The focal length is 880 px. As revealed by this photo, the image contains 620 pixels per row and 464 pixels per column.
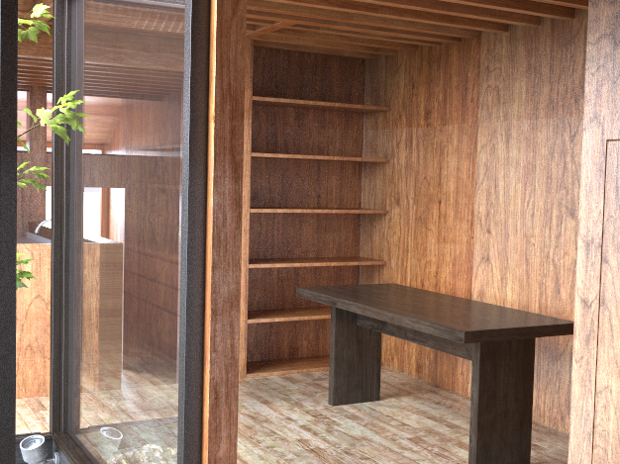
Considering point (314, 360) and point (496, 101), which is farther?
point (314, 360)

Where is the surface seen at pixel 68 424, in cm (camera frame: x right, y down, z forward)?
(-124, 100, 460)

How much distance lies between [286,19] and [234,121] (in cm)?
252

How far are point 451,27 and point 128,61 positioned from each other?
2.49 m

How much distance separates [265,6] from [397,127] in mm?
1820

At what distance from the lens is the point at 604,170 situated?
3.48 meters

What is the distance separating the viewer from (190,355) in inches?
110

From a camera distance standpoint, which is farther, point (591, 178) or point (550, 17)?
point (550, 17)

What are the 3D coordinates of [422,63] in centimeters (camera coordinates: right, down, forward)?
(78, -117, 607)

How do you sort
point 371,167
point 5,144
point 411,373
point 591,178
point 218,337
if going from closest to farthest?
1. point 5,144
2. point 218,337
3. point 591,178
4. point 411,373
5. point 371,167

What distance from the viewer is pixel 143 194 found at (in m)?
3.42

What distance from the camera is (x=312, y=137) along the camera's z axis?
6.58 m

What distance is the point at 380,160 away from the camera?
641cm

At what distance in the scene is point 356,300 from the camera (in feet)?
15.8

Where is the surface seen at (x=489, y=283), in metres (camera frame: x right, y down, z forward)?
(1.12, 0.32, 5.42)

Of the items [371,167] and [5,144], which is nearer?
[5,144]

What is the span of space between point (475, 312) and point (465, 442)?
28.5 inches

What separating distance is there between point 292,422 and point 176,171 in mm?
2301

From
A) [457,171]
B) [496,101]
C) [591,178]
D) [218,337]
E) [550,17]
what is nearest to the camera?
[218,337]

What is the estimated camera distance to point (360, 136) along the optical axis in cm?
677

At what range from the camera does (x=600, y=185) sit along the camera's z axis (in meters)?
3.50

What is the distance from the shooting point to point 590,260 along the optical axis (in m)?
3.55

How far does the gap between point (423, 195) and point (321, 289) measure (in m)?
1.24
